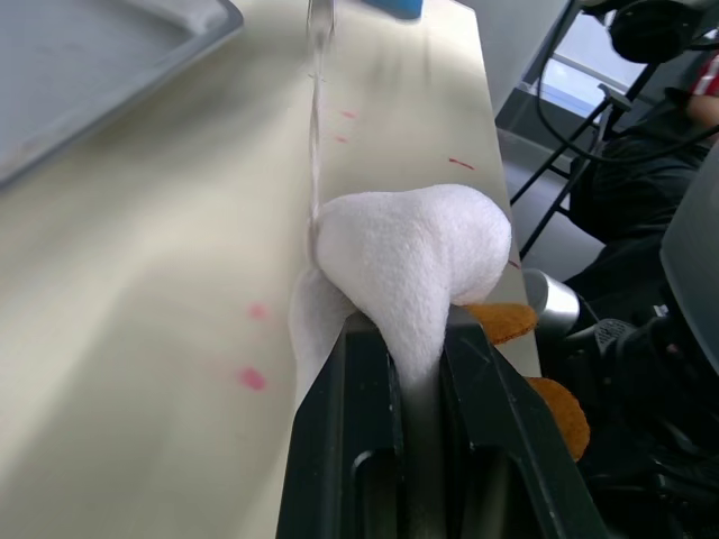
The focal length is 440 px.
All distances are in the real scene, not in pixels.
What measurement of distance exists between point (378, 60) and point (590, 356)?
31.7cm

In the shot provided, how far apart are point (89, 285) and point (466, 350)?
15.4 centimetres

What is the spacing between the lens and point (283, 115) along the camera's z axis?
0.944 ft

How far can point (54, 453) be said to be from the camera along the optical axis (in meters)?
0.128

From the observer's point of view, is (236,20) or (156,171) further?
(236,20)

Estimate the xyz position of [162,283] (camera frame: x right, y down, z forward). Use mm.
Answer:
(-79, 6, 177)

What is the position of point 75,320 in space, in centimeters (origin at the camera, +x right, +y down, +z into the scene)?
(-10.1, 1.8, 15.6)

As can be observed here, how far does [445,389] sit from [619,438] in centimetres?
32.1

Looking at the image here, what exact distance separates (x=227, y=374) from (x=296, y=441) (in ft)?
0.355

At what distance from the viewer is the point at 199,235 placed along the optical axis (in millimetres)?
200

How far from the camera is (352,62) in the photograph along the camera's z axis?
0.381 m

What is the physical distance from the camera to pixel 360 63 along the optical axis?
38.5 cm

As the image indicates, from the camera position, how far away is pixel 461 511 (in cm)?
6.1

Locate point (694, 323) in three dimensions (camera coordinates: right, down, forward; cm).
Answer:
(20.0, 3.3, 26.2)

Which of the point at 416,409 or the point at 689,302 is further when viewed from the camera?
the point at 689,302

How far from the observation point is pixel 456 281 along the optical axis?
3.44 inches

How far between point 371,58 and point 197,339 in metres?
0.329

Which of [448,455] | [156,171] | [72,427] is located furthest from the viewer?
[156,171]

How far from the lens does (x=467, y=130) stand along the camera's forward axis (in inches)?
14.36

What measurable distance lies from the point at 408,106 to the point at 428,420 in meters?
0.334

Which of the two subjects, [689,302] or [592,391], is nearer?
[689,302]

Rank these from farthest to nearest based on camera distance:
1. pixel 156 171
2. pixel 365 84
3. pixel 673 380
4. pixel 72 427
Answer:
pixel 365 84, pixel 673 380, pixel 156 171, pixel 72 427

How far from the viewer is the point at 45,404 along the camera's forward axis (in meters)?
0.135
